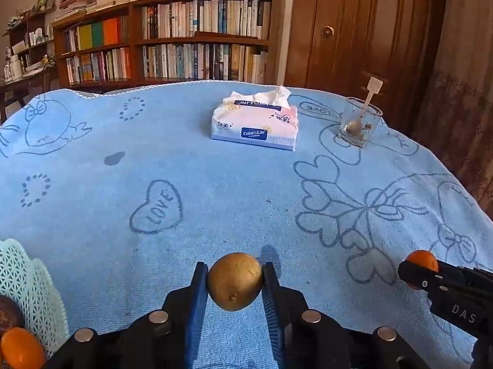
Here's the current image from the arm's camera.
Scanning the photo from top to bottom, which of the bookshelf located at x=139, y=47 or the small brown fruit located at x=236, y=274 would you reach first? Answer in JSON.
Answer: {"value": "the bookshelf"}
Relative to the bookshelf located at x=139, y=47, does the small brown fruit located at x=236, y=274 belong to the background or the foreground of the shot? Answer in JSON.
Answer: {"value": "the foreground"}
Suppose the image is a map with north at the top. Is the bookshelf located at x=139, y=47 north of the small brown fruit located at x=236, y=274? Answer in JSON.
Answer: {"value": "yes"}
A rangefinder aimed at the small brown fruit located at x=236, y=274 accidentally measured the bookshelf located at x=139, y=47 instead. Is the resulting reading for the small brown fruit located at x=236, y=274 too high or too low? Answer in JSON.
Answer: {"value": "too high"}
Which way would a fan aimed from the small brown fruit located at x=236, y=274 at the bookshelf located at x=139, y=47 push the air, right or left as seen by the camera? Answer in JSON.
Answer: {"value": "left"}
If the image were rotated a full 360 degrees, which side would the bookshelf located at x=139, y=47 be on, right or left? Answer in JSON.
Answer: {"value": "left"}
